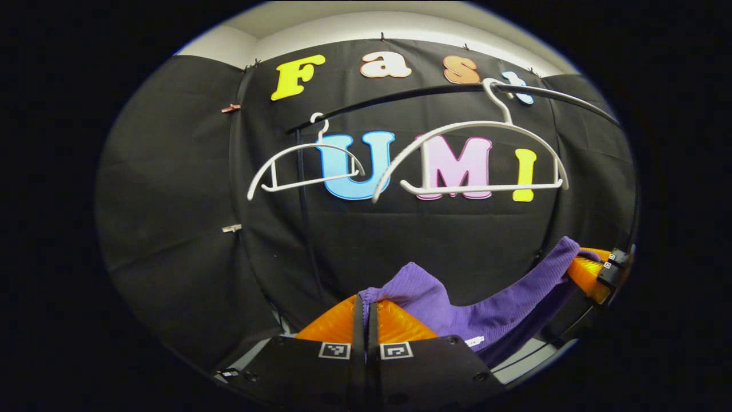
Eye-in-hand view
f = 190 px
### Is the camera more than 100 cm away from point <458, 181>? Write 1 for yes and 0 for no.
0

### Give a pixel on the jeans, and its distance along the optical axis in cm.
can't see any jeans

